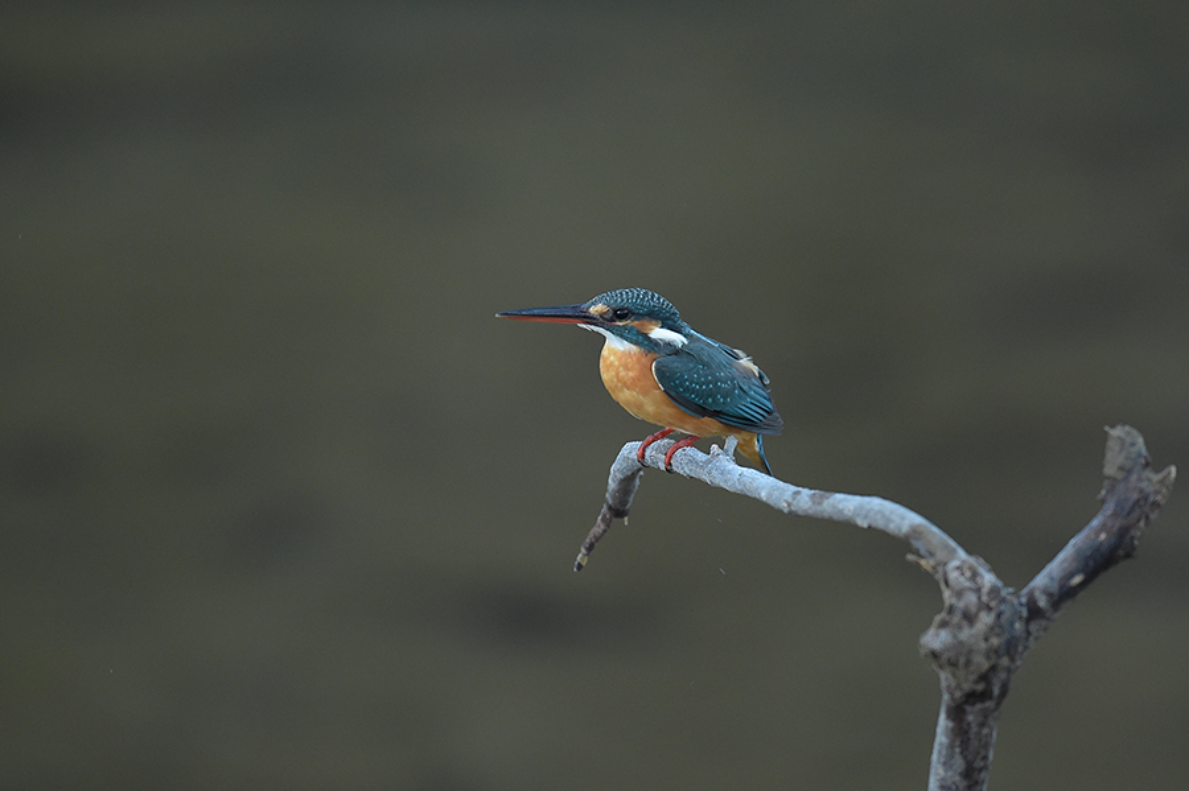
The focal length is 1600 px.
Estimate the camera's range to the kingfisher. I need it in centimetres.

66.0 cm.

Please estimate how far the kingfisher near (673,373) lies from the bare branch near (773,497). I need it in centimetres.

10.0 cm.

